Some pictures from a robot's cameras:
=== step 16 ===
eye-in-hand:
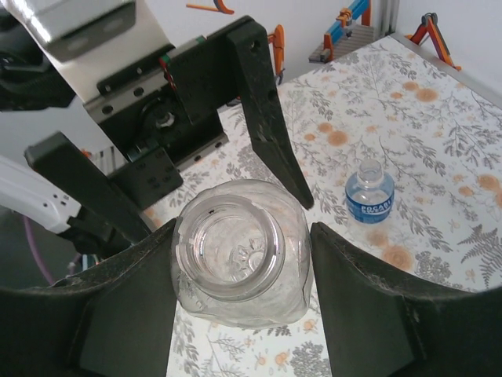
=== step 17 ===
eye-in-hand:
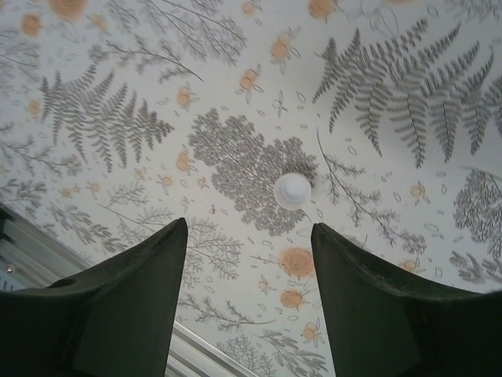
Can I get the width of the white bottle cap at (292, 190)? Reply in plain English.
Around 1.3 in, I'd say.
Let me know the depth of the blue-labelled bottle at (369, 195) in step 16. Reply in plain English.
It's about 15.3 in away.
